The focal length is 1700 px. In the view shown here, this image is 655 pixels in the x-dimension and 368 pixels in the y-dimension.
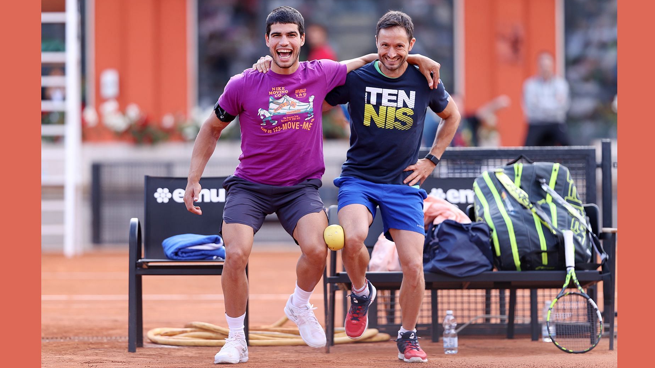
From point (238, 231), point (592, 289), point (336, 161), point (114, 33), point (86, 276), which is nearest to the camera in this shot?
point (238, 231)

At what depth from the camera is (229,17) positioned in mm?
36064

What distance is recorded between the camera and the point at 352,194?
36.3 ft

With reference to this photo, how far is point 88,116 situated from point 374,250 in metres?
20.0

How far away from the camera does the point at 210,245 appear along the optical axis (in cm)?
1213

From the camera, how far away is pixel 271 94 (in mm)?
10828

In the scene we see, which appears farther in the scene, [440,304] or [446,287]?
[440,304]

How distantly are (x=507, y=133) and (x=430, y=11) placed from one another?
3.13m

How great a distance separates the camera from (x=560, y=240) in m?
11.7

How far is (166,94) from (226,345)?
979 inches

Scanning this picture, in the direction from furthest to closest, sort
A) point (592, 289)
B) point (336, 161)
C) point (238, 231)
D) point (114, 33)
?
point (114, 33)
point (336, 161)
point (592, 289)
point (238, 231)

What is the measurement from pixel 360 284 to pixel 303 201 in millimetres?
654

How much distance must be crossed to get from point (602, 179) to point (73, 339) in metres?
4.26

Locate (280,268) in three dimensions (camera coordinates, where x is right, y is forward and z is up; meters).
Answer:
(-0.62, 22.56, -1.12)

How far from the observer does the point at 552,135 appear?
1067 inches

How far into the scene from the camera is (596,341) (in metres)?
11.6

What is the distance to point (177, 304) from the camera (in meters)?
17.2

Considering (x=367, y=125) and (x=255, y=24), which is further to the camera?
(x=255, y=24)

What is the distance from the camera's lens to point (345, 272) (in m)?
11.5

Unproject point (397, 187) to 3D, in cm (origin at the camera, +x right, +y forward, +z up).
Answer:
(46, 1116, -2)

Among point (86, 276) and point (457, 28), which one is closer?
point (86, 276)

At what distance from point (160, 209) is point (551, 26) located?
76.1ft

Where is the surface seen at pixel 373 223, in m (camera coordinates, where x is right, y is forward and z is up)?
(0.35, 12.87, -0.30)
